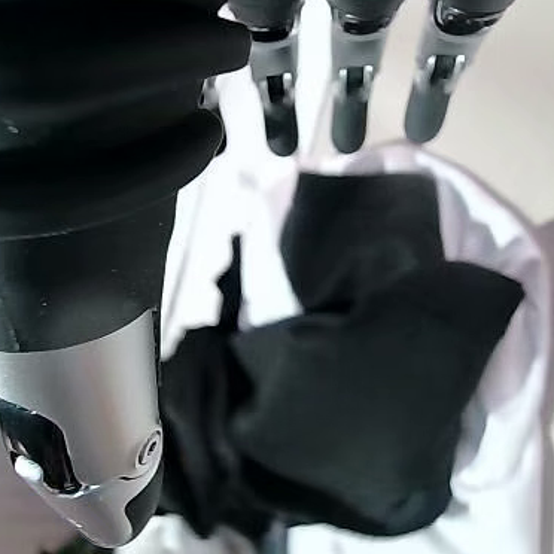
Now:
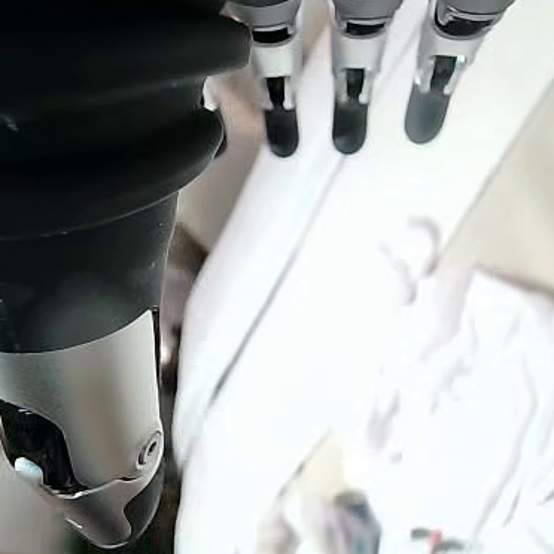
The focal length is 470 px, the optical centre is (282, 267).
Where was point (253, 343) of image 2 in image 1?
hidden
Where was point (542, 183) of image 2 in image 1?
hidden
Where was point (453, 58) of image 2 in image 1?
on the gripper
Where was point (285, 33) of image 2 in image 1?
on the gripper
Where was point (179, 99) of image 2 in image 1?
on the gripper
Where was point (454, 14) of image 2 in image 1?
on the gripper
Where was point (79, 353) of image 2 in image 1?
on the gripper
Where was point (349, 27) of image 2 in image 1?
on the gripper
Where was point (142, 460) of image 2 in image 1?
on the gripper
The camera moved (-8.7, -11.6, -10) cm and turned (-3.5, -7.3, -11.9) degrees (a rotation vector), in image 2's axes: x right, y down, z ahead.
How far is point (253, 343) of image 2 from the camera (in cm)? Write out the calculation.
In image 1: hidden, so can't triangulate
Depth by eye: about 99.5 cm
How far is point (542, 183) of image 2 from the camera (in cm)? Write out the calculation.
In image 1: hidden, so can't triangulate
Depth by eye: about 49.0 cm
